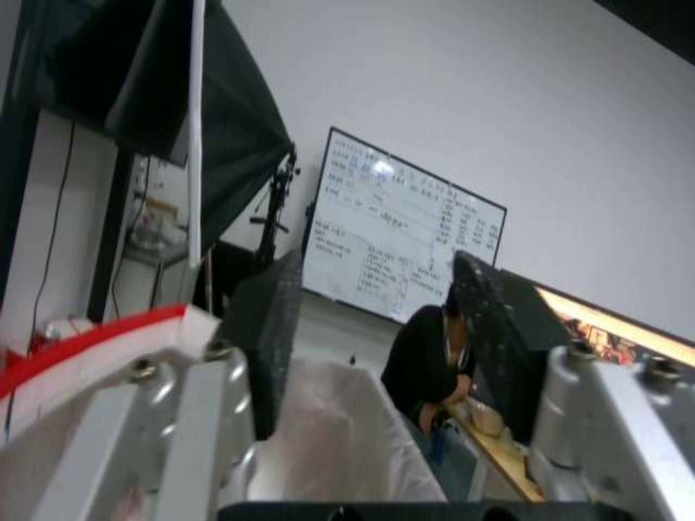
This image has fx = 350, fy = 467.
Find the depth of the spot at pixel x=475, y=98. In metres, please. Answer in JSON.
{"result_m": 2.680}
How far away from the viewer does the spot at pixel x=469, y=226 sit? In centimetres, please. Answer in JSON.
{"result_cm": 266.2}
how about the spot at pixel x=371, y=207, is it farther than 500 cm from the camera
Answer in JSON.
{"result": false}
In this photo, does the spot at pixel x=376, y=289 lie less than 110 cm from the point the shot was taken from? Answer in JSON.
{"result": false}
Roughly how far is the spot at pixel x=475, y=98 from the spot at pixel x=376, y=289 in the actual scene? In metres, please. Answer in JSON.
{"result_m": 1.340}
